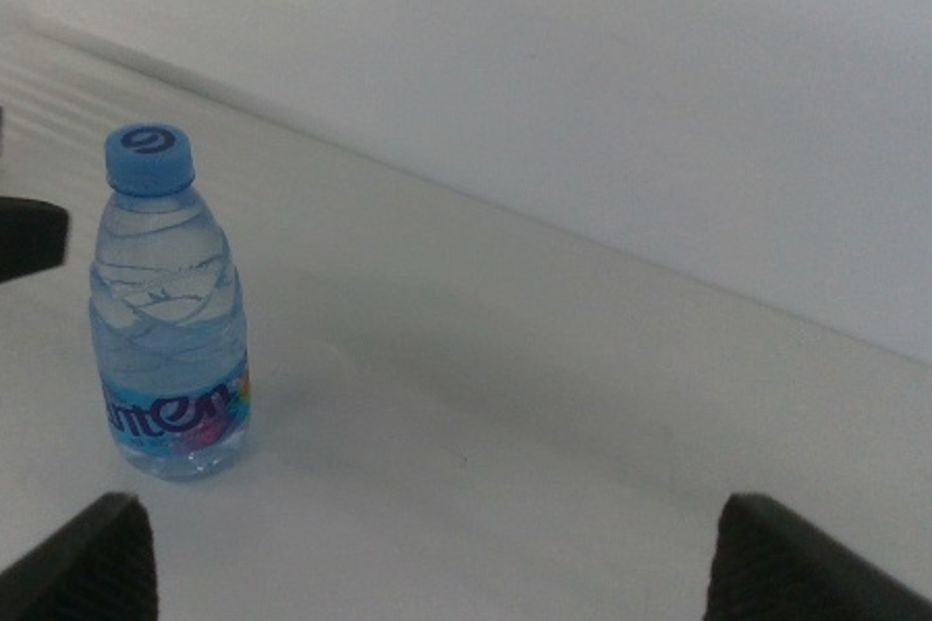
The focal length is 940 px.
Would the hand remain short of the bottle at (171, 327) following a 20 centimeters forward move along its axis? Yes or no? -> Yes.
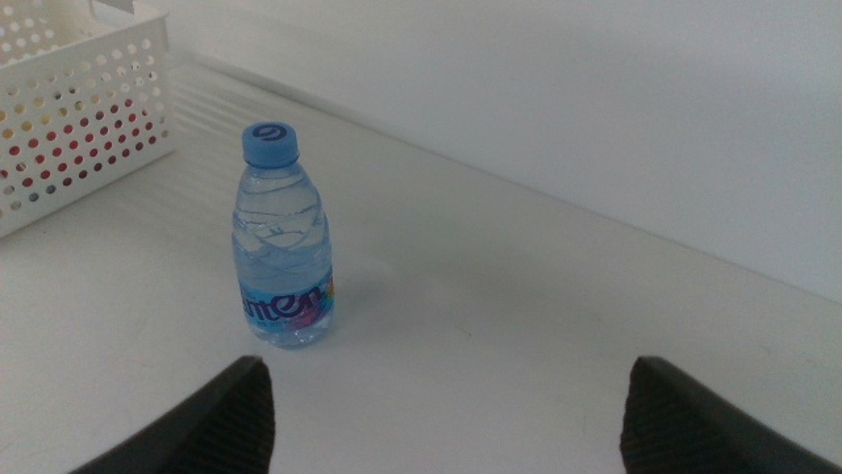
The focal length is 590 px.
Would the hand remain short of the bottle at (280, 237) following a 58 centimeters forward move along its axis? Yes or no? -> No.
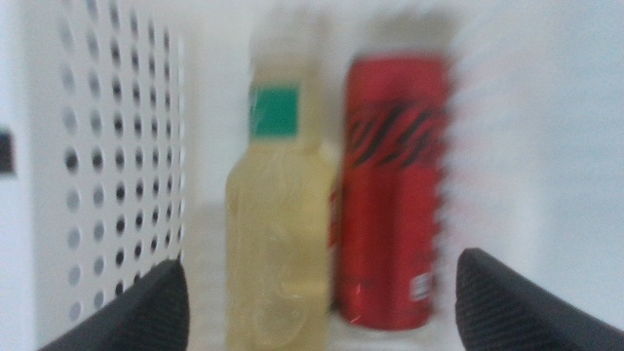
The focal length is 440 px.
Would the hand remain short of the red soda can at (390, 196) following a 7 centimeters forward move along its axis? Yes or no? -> Yes.
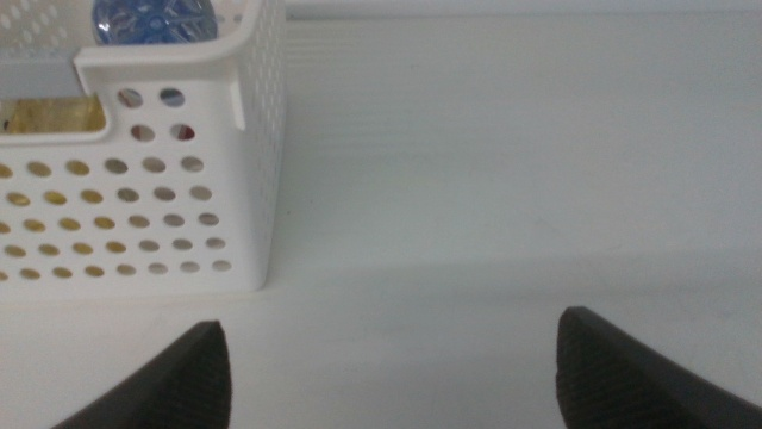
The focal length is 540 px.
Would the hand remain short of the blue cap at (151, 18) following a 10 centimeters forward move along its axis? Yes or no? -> Yes.
